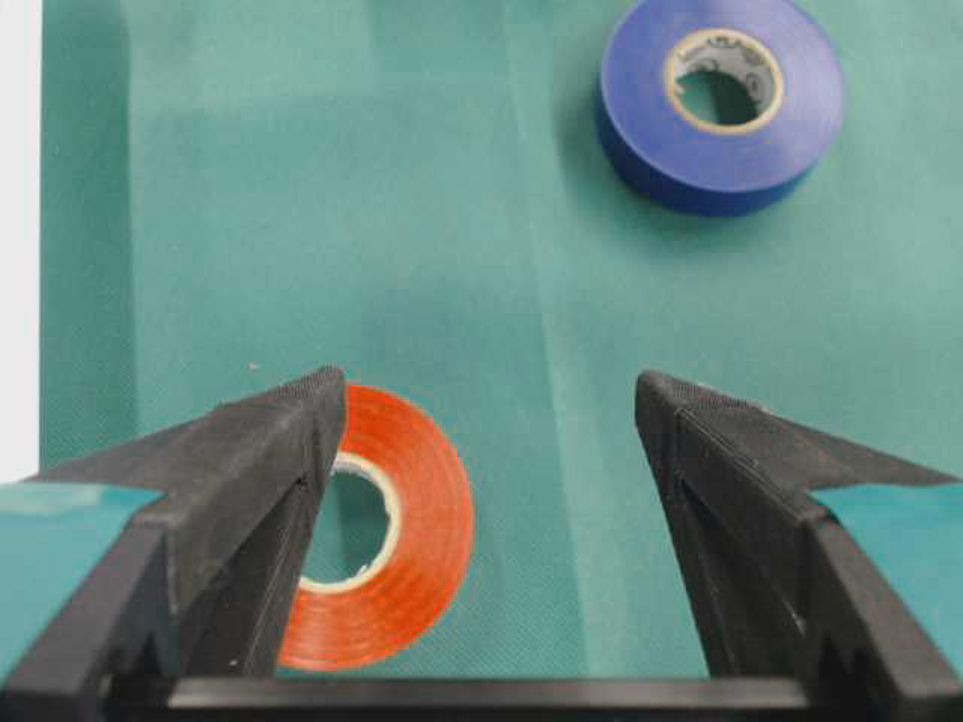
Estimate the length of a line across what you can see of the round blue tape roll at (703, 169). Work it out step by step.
Actual size ~ 7.6 cm
Opposite edges: (599, 108), (843, 108)
Size in the image = 843 - 599 = 244 px
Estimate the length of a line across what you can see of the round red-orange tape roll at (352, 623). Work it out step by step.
Actual size ~ 6.7 cm
Opposite edges: (360, 665), (424, 413)
Size in the image = sqrt((424 - 360)**2 + (665 - 413)**2) = 260 px
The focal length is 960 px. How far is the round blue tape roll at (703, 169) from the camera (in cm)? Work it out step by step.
Depth = focal length * actual size / size in the image = 960 * 7.6 / 244 = 29.9 cm
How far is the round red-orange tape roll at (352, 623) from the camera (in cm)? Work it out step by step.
Depth = focal length * actual size / size in the image = 960 * 6.7 / 260 = 24.7 cm
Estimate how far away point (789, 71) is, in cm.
29.8
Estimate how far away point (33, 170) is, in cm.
25.1
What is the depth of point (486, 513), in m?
0.27
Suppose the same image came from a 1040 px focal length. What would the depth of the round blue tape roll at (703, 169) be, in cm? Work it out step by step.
Depth = focal length * actual size / size in the image = 1040 * 7.6 / 244 = 32.4 cm
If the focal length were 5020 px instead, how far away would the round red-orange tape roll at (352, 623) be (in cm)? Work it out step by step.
Depth = focal length * actual size / size in the image = 5020 * 6.7 / 260 = 129.4 cm
